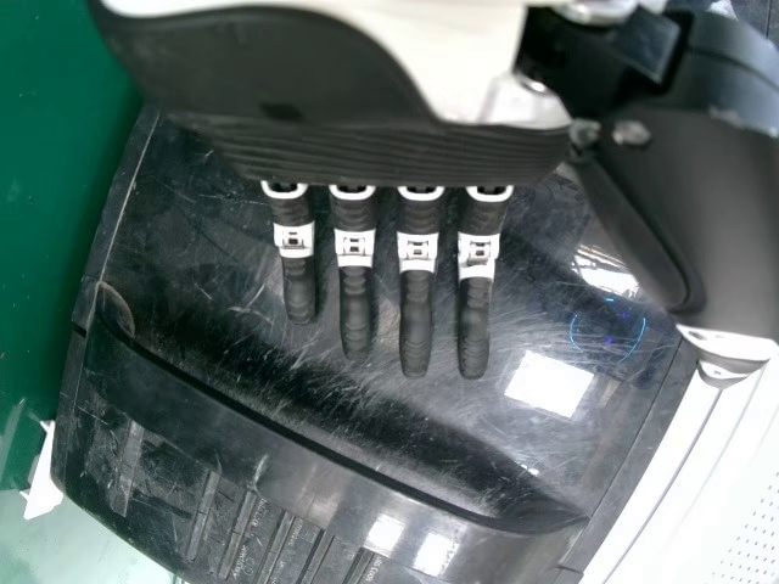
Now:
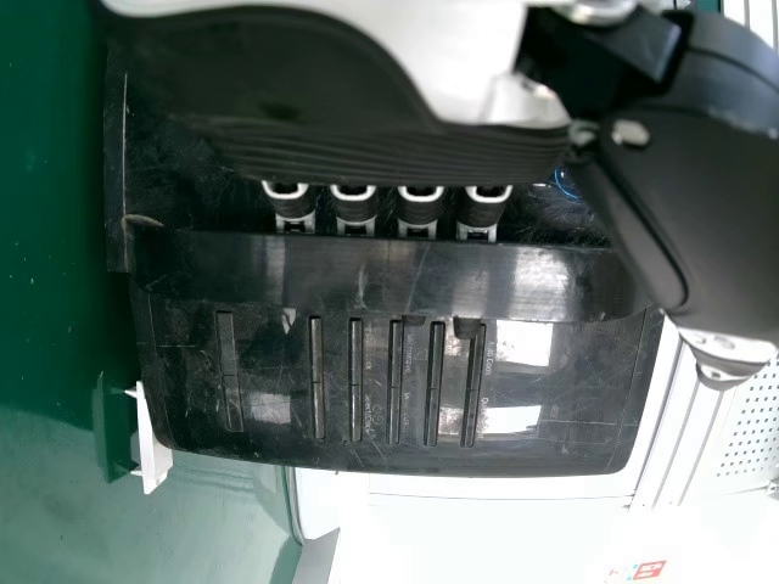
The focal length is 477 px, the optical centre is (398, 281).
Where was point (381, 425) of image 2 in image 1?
[249, 576]
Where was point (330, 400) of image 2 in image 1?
[209, 534]
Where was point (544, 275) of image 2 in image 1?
[438, 542]
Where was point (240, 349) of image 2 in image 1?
[144, 449]
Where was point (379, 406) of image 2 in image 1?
[252, 561]
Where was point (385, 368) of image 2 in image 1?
[269, 531]
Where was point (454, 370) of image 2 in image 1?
[336, 564]
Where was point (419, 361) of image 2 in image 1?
[304, 541]
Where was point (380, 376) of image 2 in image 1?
[262, 536]
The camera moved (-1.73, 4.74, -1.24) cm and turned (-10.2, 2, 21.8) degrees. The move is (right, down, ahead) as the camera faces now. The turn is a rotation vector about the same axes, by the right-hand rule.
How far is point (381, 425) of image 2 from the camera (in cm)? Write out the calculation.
Match in image 1: (249, 576)
Lens distortion: too large to triangulate
Depth by eye: about 20.8 cm
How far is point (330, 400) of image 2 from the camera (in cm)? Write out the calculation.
Match in image 1: (209, 534)
Lens distortion: too large to triangulate
Depth by eye: about 20.7 cm
